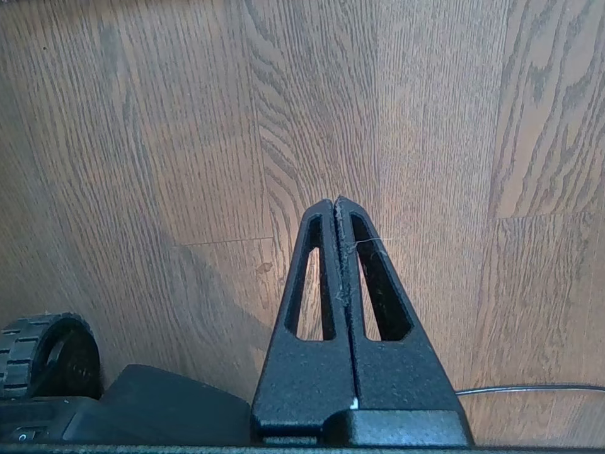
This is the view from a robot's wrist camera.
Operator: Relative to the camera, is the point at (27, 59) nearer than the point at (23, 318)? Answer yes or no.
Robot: Yes.
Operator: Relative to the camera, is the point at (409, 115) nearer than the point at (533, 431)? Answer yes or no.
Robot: Yes.
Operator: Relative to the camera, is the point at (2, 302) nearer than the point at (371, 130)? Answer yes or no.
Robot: No.
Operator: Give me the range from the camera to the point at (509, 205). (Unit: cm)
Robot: Roughly 45.4 cm.
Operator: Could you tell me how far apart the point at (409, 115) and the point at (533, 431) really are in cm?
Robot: approx 50.6 cm
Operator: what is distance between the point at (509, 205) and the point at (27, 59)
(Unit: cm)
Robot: About 52.7 cm, straight-line.
